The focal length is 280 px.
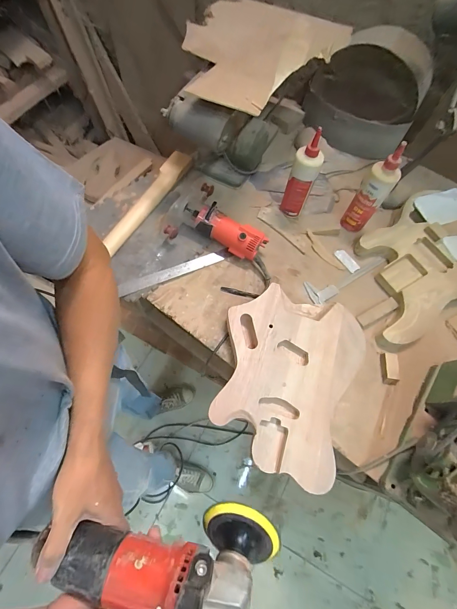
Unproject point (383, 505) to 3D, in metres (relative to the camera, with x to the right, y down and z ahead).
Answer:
(0.613, 0.795, 1.097)

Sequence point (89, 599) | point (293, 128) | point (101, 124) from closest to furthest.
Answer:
point (89, 599) < point (293, 128) < point (101, 124)

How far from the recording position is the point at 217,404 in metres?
0.537

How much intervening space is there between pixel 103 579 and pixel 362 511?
1.163 m

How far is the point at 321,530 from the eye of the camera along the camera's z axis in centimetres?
106.1

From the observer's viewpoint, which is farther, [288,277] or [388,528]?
[388,528]

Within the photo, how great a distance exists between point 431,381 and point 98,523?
0.661 meters

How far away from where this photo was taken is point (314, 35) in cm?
66.6

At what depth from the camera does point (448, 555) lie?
40.41 inches

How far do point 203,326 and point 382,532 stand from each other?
1.125m

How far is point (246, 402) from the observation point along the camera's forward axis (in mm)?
544

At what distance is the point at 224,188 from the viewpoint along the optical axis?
80.3cm

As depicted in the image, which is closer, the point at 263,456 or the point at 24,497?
the point at 24,497

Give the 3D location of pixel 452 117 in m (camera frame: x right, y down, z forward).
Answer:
(0.468, -0.390, 0.581)

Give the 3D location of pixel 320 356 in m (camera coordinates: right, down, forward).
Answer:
(0.196, 0.112, 0.594)

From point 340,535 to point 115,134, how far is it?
2.038 meters

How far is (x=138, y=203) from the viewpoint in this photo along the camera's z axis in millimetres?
740

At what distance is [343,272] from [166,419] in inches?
36.17

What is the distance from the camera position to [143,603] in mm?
271

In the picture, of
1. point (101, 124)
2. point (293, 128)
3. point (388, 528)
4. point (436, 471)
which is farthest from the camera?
point (101, 124)

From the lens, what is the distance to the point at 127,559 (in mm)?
292

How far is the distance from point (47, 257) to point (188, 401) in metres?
1.032

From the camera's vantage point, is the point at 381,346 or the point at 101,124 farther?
the point at 101,124
